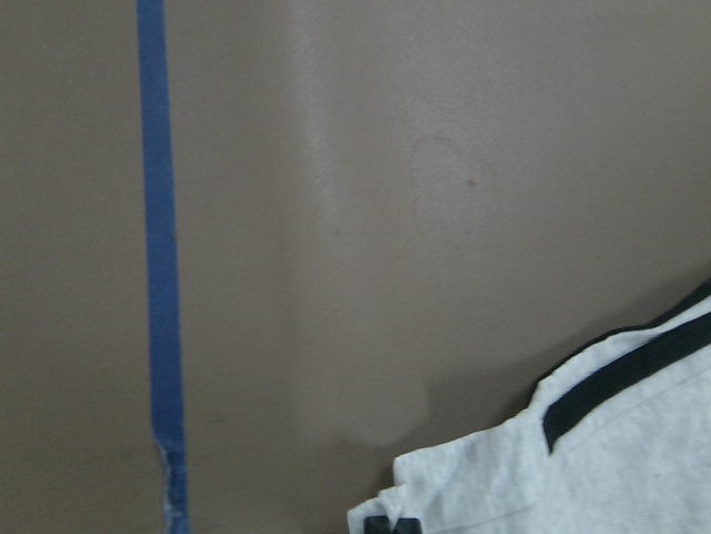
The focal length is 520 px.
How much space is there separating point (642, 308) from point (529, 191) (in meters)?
0.069

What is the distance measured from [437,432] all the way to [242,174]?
0.119m

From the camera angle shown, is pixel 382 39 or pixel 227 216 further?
pixel 382 39

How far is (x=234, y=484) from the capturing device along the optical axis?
0.554 ft

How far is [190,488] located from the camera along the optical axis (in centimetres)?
16.6

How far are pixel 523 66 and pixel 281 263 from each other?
0.145 m

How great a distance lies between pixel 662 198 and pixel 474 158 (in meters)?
0.093

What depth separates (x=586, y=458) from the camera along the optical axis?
0.630ft

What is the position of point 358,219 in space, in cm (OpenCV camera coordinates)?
(0.1, -1.9, 20.0)

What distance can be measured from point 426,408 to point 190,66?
0.515 ft

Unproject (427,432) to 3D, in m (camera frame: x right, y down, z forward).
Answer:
(0.026, 0.059, 0.187)

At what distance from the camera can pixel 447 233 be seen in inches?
8.16

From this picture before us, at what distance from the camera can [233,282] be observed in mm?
184

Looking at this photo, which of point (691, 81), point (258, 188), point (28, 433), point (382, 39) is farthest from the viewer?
point (691, 81)

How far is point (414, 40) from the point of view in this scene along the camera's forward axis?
0.736ft

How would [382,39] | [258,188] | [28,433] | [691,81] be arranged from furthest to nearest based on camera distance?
1. [691,81]
2. [382,39]
3. [258,188]
4. [28,433]

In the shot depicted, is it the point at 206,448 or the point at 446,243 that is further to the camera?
the point at 446,243

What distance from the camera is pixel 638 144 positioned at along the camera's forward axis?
24.0 centimetres

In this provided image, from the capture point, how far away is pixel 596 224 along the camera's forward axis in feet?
0.737

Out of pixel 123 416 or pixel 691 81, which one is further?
pixel 691 81

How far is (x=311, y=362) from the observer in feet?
0.602

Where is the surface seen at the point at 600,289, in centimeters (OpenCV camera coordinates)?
(10.3, 0.8, 21.7)

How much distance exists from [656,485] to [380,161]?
0.543 ft
